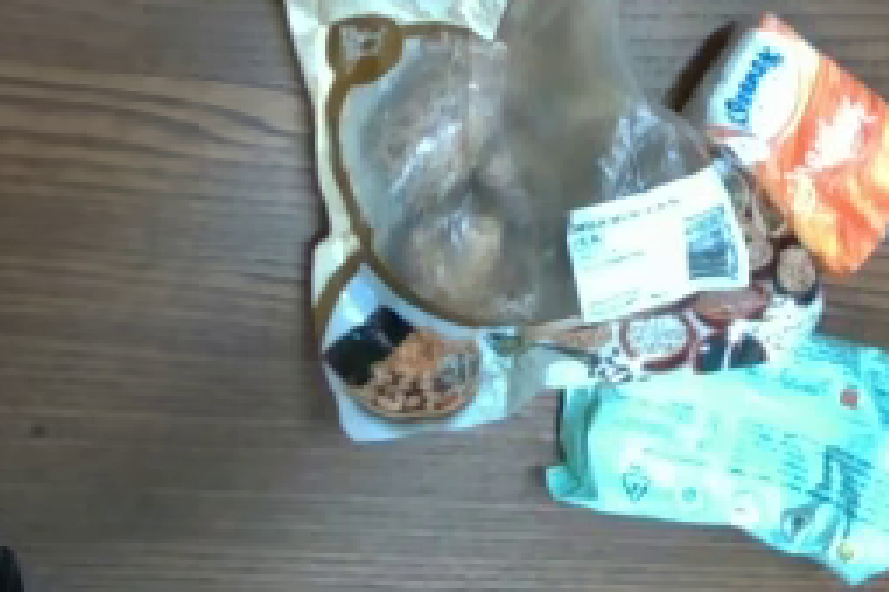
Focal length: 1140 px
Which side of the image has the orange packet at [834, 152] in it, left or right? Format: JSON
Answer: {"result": "right"}
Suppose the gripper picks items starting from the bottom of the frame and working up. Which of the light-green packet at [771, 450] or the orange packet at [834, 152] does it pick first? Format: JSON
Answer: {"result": "the light-green packet"}
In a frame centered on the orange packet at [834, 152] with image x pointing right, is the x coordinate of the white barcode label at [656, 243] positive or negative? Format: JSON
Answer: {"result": "negative"}
